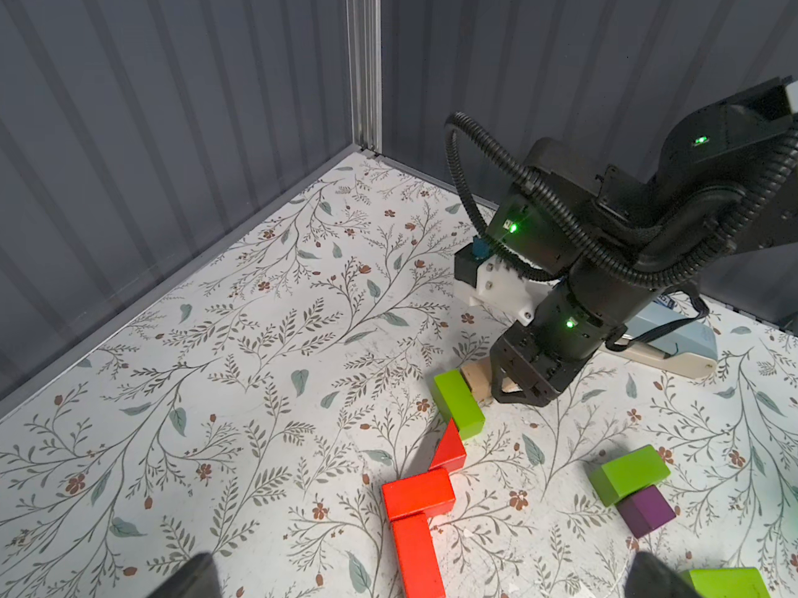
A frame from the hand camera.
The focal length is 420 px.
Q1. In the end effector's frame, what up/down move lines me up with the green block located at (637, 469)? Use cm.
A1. Go 18.6 centimeters down.

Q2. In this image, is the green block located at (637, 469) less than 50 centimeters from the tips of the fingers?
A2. yes

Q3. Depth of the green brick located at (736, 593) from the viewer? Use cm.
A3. Around 32.7 centimeters.

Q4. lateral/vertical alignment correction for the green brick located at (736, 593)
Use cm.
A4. That's 24.9 centimeters right and 22.9 centimeters down.

